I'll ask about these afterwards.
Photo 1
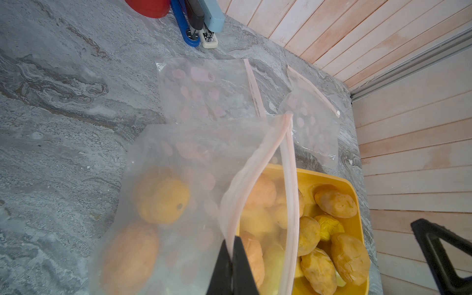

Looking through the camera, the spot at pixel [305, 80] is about 53.3 cm away.
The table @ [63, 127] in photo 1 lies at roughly 23.4 cm from the camera.
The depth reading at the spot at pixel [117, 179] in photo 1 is 25.0 cm.
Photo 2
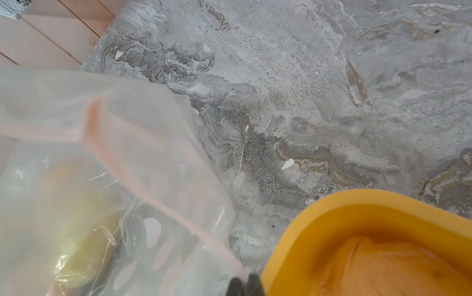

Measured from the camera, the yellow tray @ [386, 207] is 14.6 cm away.
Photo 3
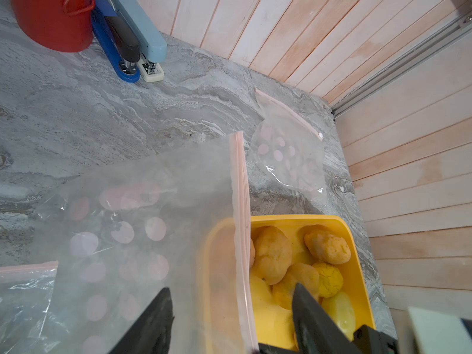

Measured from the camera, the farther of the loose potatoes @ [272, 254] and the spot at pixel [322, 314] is the loose potatoes @ [272, 254].
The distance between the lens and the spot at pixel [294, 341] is 32.8 cm.
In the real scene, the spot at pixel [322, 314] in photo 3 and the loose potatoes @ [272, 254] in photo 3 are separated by 24.8 cm, point to point.
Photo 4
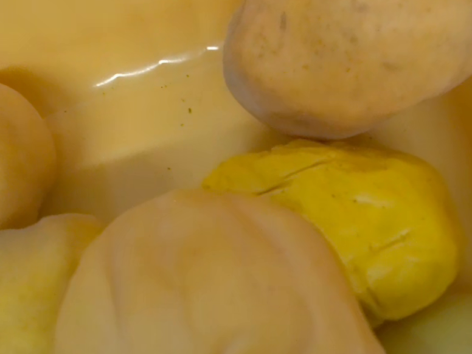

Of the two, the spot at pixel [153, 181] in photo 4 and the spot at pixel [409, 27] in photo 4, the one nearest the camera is the spot at pixel [409, 27] in photo 4.
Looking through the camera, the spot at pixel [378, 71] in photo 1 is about 60.3 cm away.
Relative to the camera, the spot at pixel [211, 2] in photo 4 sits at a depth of 17.2 cm.
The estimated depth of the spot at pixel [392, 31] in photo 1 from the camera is 47.2 cm.
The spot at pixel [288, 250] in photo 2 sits 16.0 cm from the camera.
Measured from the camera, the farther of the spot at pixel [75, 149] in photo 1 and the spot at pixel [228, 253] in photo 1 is the spot at pixel [75, 149] in photo 1.
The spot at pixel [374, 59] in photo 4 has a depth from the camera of 10.5 cm.
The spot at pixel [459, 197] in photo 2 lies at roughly 19.0 cm from the camera.
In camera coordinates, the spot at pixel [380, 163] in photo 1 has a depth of 60.0 cm.
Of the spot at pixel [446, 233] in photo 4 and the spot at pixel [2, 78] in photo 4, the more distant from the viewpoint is the spot at pixel [2, 78] in photo 4.
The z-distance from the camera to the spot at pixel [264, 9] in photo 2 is 36.5 cm.
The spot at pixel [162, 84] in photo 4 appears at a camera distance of 19.5 cm.
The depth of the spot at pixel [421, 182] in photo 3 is 55.7 cm.
